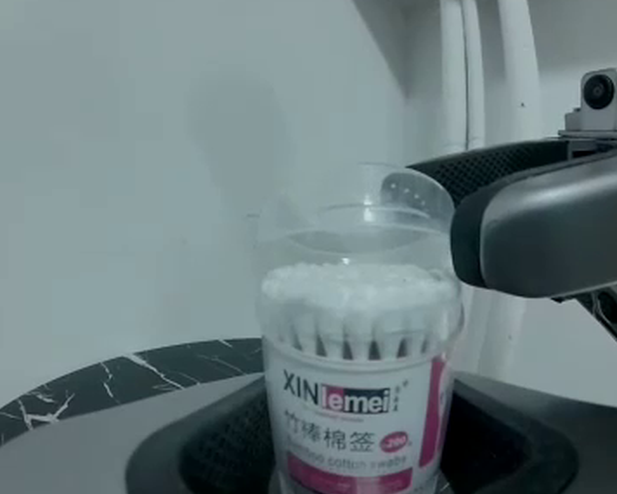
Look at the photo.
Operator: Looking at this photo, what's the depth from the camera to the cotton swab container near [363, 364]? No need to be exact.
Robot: 55 millimetres.
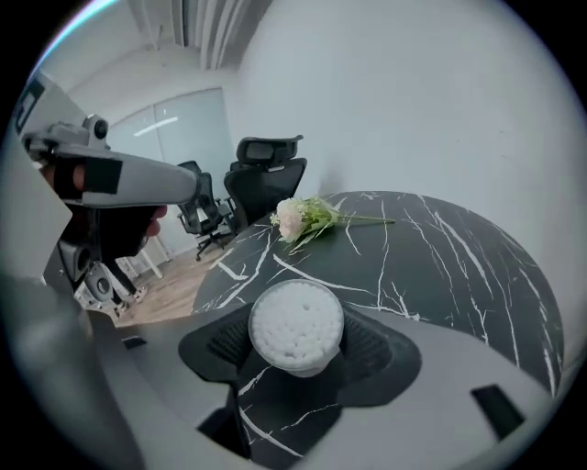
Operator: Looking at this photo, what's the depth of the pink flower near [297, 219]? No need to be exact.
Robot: 310 millimetres.
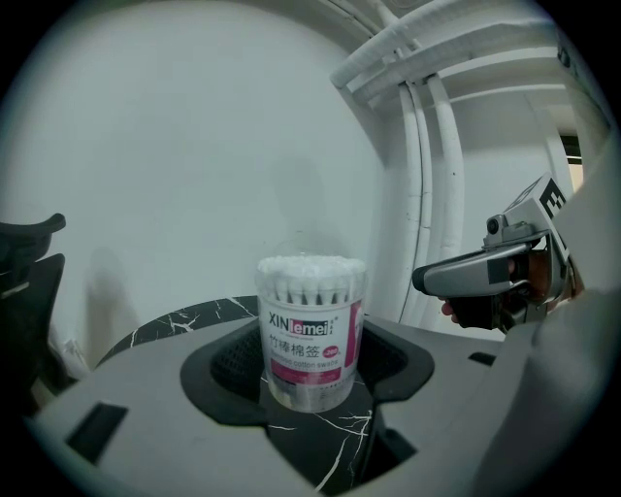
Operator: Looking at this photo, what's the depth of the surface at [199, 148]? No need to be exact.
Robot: 431 millimetres.
